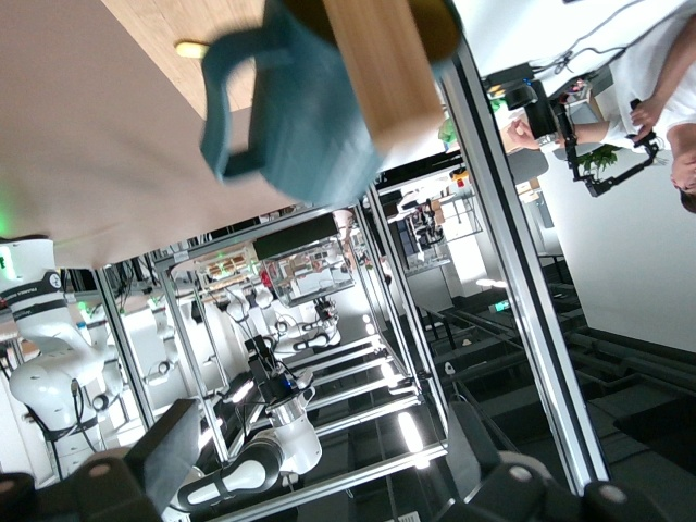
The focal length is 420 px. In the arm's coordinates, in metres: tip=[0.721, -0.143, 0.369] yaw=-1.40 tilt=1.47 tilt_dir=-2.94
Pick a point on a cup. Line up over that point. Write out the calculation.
Cup: pixel (295, 121)
Spot straight below the gripper: (218, 122)
Offset right in the image ≈ 0.028 m
Offset up in the image ≈ -0.002 m
Image right, in the arm's axes = (cos(yaw), sin(yaw)) = (cos(-1.40), sin(-1.40)) = (0.170, -0.985)
Image up, in the arm's axes = (-sin(yaw), cos(yaw)) = (0.985, 0.170)
Move = offset right × image right + offset up × image up = 0.028 × (0.170, -0.985) + (-0.002) × (0.985, 0.170) = (0.003, -0.028) m
Target = tip + move = (0.721, -0.143) + (0.003, -0.028) = (0.724, -0.171) m
Length of the move = √(0.003² + (-0.028)²) = 0.028 m
Lined up before the move (within 0.02 m)? 0.028 ≥ 0.02, so no
